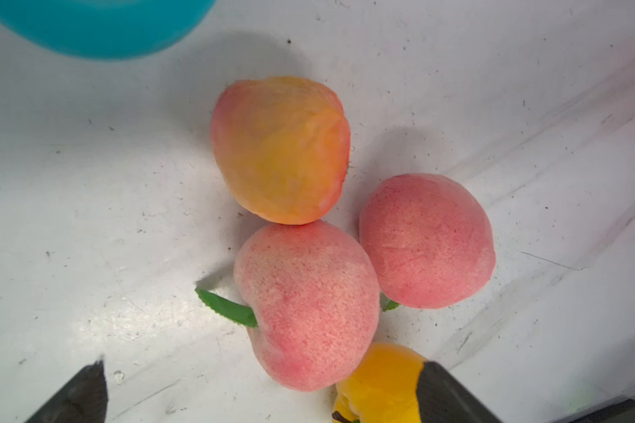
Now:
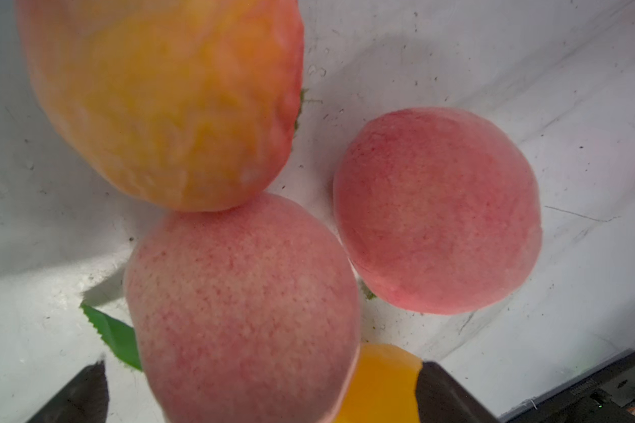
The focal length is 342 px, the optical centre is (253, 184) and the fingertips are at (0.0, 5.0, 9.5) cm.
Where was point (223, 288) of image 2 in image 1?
[306, 263]
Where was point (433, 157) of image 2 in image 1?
[422, 202]
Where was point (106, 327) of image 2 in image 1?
[216, 300]
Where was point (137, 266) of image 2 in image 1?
[252, 255]
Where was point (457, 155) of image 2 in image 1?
[436, 201]
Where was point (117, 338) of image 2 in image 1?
[225, 306]
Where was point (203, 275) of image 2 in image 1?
[294, 256]
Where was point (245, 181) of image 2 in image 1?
[320, 206]
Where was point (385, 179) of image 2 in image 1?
[393, 215]
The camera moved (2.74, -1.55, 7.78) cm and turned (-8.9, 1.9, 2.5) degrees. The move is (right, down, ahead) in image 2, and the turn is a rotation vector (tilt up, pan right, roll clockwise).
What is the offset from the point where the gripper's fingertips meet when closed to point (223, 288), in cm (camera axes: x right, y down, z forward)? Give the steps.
Same point in image 1: (306, 263)
Lens distortion: small
Without the rotation = (306, 263) rotated by (8.9, -1.9, -2.5) degrees = (296, 206)
Disparity in y = 206 - 288 = -82 px
Pixels from centre = 206 - 184 = 22 px
Depth = (focal length * move down - pixels from centre * move ahead) / disparity = (342 * (-1.55) - 22 * 7.78) / (-82) = (-530.1 - 171.16) / (-82) = -701.26 / (-82) = 8.6 cm
Right of the camera ~ -0.7 cm
Down from the camera ~ 2.4 cm
From the fingertips = (right, down, depth) - fingertips = (-0.7, 2.4, 8.6) - (0.0, 5.0, 9.5) = (-0.7, -2.6, -0.9) cm
Between the fingers? no
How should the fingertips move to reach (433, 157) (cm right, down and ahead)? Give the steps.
Same point in image 1: (422, 202)
Lens distortion: small
Without the rotation = (422, 202) rotated by (8.9, -1.9, -2.5) degrees = (408, 142)
Disparity in x = 408 - 433 = -25 px
Pixels from centre = 408 - 253 = 155 px
Depth = (focal length * move right - pixels from centre * move ahead) / disparity = (342 * 2.74 - 155 * 7.78) / (-25) = (937.08 - 1205.9) / (-25) = -268.82 / (-25) = 10.8 cm
Right of the camera = (x - centre x) * depth / focal length = (433 - 253) * 10.8 / 342 = 5.7 cm
Down from the camera = (y - centre y) * depth / focal length = (157 - 184) * 10.8 / 342 = -0.9 cm
From the fingertips = (right, down, depth) - fingertips = (5.7, -0.9, 10.8) - (0.0, 5.0, 9.5) = (5.7, -5.9, 1.3) cm
Between the fingers? no
